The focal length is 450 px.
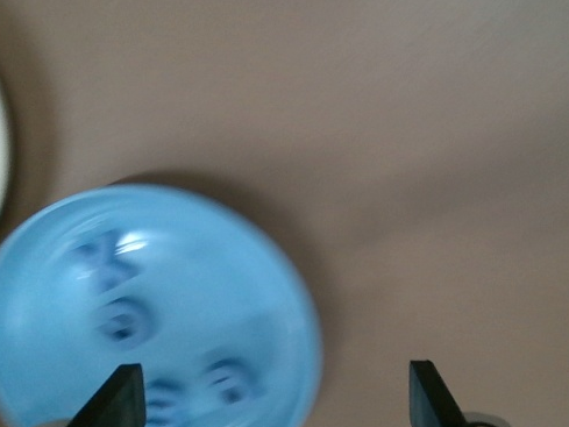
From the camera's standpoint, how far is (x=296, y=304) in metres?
0.27

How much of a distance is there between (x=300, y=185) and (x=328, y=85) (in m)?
0.06

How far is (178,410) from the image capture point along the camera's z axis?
0.29 m

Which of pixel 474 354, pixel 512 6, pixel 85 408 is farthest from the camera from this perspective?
pixel 474 354

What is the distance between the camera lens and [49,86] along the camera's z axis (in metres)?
0.26

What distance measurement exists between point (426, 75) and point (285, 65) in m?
0.08

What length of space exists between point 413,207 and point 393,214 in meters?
0.01

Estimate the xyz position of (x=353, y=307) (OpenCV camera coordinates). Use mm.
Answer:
(43, 58, 277)

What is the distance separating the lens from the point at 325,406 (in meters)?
0.30

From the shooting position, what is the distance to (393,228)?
0.26 m

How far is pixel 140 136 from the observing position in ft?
0.86

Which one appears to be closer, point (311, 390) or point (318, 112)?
point (318, 112)

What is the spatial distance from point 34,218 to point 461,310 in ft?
0.83

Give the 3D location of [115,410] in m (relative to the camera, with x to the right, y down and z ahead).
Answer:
(-0.047, 0.055, 0.129)

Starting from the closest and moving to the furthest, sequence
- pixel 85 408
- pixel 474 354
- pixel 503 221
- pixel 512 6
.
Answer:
1. pixel 85 408
2. pixel 512 6
3. pixel 503 221
4. pixel 474 354

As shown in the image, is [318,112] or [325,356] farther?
[325,356]

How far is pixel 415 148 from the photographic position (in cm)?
24.8

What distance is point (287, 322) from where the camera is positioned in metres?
0.27

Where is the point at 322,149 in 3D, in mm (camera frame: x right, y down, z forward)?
(22, -36, 254)

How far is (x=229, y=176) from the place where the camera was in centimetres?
26.4

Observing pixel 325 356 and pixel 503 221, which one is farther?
pixel 325 356

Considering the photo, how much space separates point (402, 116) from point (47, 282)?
23.1cm

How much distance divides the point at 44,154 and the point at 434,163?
0.23 meters
